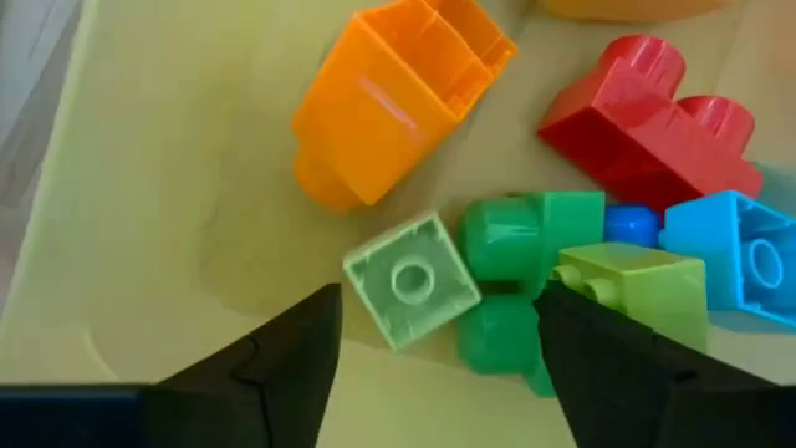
### If the red block at (641, 118) had been mistakenly moved to exactly where the orange hollow block at (398, 92) is, which way would it need to go back in the image, right or left?
(A) right (B) left
(A)

### If this image were projected onto a thin translucent screen, which side of the red block at (641, 118) would the light green block at (411, 280) seem to be on, right or left, to someone standing beside the projector?
(A) left (B) right
(A)

